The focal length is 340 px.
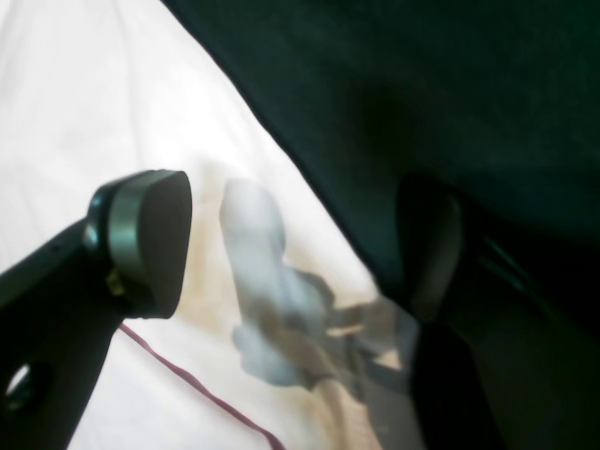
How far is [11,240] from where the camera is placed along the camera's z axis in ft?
0.679

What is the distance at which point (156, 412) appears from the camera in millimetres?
180

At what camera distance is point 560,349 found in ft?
0.180

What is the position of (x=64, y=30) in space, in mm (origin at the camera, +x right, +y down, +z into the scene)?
(-111, -92, 157)

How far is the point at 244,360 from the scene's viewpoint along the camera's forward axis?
15.2 cm

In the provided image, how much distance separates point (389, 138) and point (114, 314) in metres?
0.093

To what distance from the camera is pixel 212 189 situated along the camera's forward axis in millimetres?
141

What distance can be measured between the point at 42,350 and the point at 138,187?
1.41 inches

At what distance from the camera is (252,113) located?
0.419ft

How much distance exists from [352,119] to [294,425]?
128mm

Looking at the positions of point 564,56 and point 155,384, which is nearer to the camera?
point 564,56

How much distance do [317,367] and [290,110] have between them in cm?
9.9

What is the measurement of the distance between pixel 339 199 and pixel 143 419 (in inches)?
6.58

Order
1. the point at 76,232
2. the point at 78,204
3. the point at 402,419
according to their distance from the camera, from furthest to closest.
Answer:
the point at 78,204 → the point at 402,419 → the point at 76,232

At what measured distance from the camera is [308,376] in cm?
14.0

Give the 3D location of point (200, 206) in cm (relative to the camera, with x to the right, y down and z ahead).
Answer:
(-4.3, -0.8, 14.5)

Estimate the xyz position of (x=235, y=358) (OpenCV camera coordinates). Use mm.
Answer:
(-29, 60, 153)

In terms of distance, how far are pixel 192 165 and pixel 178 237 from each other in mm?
58

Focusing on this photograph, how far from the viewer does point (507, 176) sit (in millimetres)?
101

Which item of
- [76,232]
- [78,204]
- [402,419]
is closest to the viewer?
[76,232]

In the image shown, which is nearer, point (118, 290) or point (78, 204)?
point (118, 290)

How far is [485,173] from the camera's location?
10.3 cm

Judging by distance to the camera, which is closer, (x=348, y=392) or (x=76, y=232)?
(x=76, y=232)
